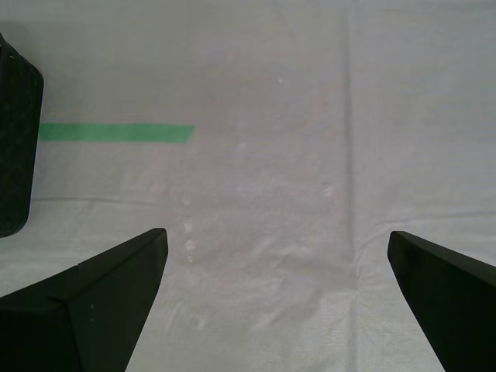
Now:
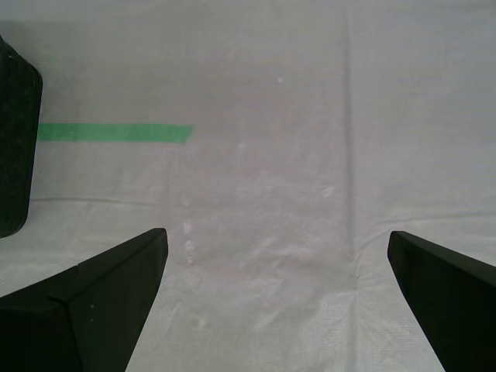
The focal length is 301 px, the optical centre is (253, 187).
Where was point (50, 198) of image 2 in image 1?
[51, 198]
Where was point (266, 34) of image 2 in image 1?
[266, 34]
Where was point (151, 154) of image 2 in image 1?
[152, 154]
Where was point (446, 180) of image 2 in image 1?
[446, 180]
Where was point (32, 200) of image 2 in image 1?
[33, 200]
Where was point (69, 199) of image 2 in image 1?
[70, 199]
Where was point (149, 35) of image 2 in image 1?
[150, 35]
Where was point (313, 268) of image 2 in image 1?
[313, 268]
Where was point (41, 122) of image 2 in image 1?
[42, 122]
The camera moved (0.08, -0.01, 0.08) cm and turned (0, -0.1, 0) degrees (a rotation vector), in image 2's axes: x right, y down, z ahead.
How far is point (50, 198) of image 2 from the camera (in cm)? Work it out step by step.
Same point in image 1: (51, 198)
Lens distortion: small
Without the rotation = (51, 198) rotated by (0, 0.1, 0) degrees = (52, 198)
Parallax in x = 52 − 50 = 2 px, too small to triangulate
Estimated depth ≈ 29.5 cm
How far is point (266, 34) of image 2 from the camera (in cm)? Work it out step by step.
Same point in image 1: (266, 34)
Lens distortion: small
Without the rotation = (266, 34) rotated by (0, 0.1, 0) degrees = (267, 34)
Parallax in x = 267 − 266 = 1 px, too small to triangulate
Estimated depth ≈ 32.2 cm
